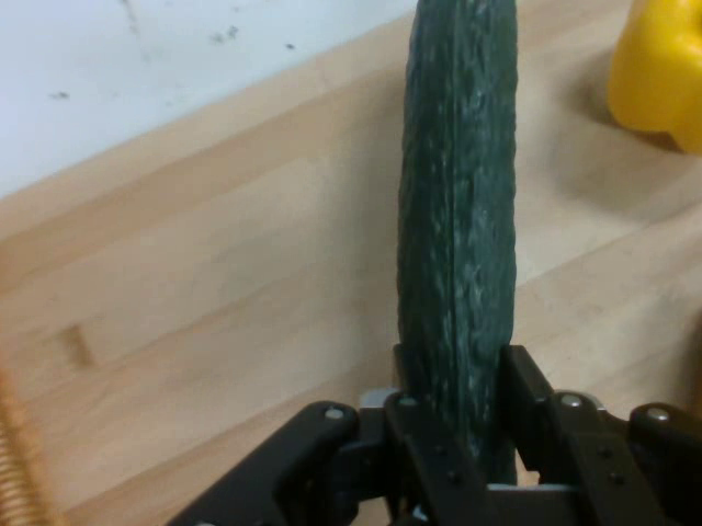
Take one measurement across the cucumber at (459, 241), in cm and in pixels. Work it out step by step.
Physical span ≈ 3.1 cm
Opposite edges: (398, 241), (515, 242)
Span in the image = sqrt((515 - 398)^2 + (242 - 241)^2) = 117 px
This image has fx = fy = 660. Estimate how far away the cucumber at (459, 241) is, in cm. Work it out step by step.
Distance = focal length * physical span / span in the image = 660 * 3.1 / 117 = 17.5 cm
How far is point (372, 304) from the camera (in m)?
0.277
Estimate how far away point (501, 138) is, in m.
0.180
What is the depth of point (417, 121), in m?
0.183
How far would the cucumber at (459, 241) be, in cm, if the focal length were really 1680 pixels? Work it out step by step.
Distance = focal length * physical span / span in the image = 1680 * 3.1 / 117 = 44.5 cm
